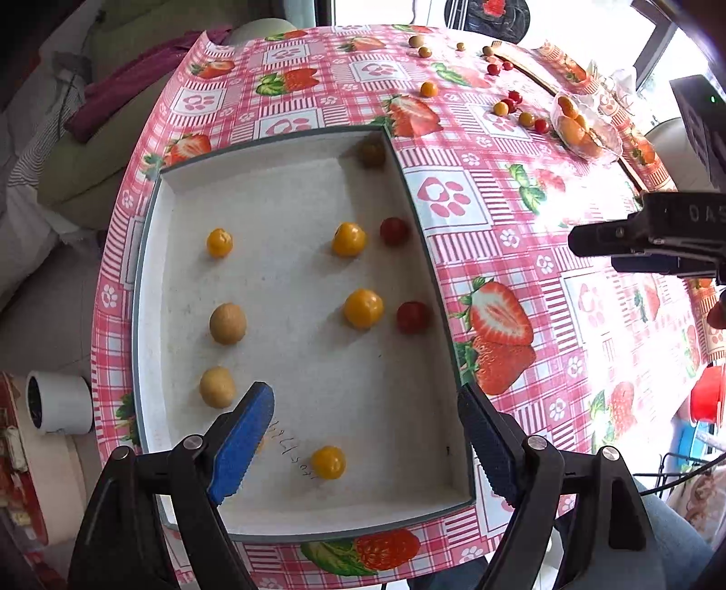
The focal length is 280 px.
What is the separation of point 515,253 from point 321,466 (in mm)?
219

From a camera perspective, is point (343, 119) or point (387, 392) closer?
point (387, 392)

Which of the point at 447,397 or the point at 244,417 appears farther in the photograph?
the point at 447,397

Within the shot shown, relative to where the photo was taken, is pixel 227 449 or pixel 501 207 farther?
pixel 501 207

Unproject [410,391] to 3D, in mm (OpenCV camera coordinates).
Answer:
(30, 54, 178)

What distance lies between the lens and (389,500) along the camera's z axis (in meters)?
0.157

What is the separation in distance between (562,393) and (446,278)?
13.9 cm

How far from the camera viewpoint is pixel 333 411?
171 mm

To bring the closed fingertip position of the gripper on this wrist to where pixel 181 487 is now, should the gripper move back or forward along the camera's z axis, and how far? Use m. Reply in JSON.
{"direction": "back", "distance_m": 0.081}

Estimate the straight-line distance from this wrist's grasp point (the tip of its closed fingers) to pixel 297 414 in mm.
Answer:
67

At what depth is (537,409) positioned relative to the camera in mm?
178

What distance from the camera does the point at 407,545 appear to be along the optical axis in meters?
0.147

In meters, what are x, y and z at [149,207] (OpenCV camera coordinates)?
(-0.180, -0.085, 0.171)

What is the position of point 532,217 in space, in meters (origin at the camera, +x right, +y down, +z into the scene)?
(0.159, -0.088, 0.223)

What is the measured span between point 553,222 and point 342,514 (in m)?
0.309

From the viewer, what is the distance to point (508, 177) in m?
0.235

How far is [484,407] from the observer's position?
88 mm

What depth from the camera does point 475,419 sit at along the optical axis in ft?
0.301

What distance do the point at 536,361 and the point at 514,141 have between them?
251 millimetres

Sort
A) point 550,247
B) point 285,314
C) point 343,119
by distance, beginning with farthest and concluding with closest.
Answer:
point 343,119, point 550,247, point 285,314

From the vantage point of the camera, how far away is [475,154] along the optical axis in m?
0.241

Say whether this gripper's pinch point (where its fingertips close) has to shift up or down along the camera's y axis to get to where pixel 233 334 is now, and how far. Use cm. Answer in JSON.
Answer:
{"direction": "up", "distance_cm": 1.9}

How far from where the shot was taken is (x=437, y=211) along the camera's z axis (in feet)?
0.710

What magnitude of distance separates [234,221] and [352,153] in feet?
0.394

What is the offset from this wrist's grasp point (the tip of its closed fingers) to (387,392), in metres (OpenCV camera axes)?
(0.015, 0.019, 0.046)

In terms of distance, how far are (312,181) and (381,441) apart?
20.9 cm

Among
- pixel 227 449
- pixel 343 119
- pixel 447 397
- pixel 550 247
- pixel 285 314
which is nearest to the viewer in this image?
pixel 227 449
